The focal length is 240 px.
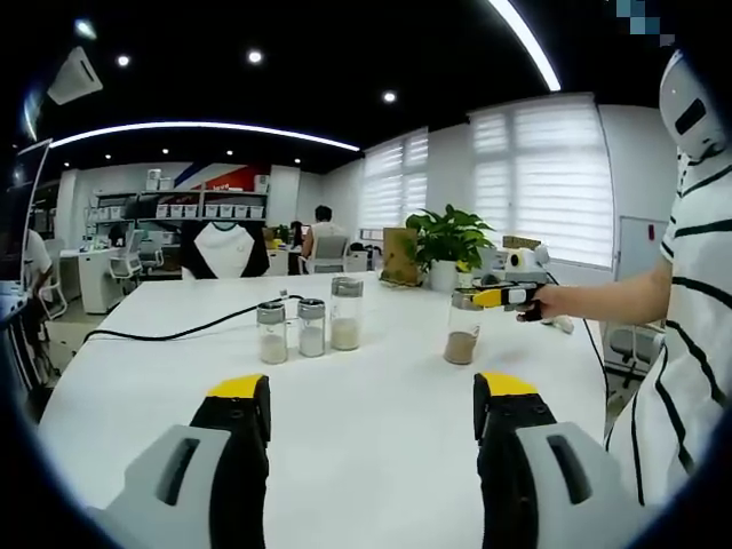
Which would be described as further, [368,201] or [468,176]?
[368,201]

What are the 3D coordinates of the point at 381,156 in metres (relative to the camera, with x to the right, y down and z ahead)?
(0.131, -2.049, 3.929)

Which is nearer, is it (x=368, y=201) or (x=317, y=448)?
(x=317, y=448)

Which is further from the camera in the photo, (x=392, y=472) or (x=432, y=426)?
(x=432, y=426)

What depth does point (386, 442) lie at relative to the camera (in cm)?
19.7

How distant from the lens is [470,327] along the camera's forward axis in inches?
13.93

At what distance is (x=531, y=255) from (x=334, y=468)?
1.417 feet

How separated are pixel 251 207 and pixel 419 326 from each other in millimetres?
4829

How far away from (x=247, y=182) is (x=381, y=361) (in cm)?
533.4

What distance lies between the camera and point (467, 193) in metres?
2.597

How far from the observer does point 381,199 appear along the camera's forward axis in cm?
395.2

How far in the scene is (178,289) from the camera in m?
0.638

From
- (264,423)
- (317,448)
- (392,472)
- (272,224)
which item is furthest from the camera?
(272,224)

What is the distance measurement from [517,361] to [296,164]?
559.3 centimetres

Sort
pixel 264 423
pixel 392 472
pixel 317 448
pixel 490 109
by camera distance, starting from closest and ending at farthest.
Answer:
pixel 264 423 → pixel 392 472 → pixel 317 448 → pixel 490 109

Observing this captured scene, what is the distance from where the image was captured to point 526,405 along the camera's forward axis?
0.233 feet

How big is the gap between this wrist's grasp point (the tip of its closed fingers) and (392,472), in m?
0.131

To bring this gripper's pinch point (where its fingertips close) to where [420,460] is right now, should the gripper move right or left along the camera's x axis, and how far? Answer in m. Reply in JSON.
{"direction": "right", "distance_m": 0.046}

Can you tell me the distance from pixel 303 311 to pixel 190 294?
21.60 inches

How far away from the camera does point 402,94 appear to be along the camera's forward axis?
100.07 inches

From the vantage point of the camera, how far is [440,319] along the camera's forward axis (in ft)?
1.986

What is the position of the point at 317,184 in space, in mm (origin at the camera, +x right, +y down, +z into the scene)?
(-1381, -2113, 5483)

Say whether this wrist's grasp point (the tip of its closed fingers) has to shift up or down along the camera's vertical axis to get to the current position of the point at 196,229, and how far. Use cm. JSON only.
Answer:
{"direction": "up", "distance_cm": 24.3}

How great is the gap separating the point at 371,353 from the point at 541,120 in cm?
282.3

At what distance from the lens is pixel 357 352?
402mm

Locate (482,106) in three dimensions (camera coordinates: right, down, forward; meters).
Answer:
(1.315, -2.002, 2.202)

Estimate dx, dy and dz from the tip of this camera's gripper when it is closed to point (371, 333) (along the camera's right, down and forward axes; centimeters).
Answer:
(-0.4, 8.0, 37.2)
